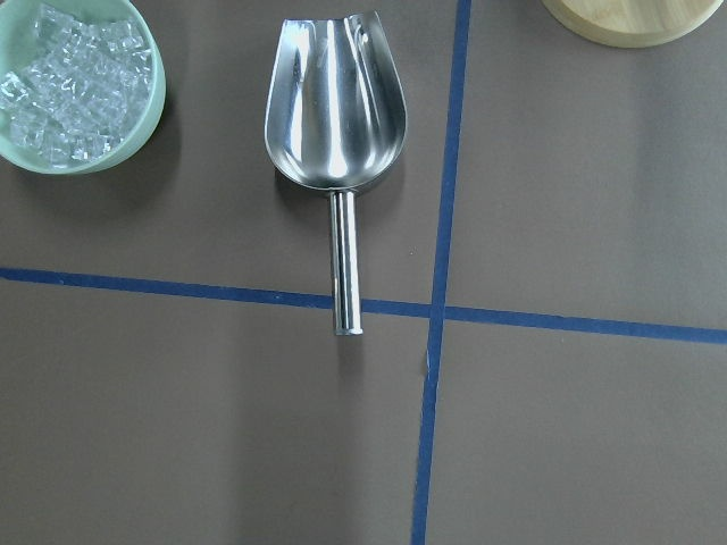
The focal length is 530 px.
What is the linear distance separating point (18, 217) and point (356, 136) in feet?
0.891

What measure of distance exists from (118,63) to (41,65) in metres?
0.058

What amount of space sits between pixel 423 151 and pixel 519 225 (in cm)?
8.9

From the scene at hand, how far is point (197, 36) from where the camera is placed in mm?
404

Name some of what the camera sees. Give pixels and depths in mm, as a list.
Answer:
- steel scoop (336,108): 370 mm

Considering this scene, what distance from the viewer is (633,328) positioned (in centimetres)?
37.2

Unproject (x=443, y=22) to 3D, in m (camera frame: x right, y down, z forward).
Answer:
(0.059, -0.186, 0.391)

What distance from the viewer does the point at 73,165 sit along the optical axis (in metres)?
0.365

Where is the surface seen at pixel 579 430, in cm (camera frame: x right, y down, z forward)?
(15.2, 11.3, 37.1)

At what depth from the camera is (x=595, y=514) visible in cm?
36.8

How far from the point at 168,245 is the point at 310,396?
15.7 cm

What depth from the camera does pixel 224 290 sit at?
0.394 meters

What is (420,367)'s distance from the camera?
1.251ft

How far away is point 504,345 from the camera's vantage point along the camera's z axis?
0.378 meters

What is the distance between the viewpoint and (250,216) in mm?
395
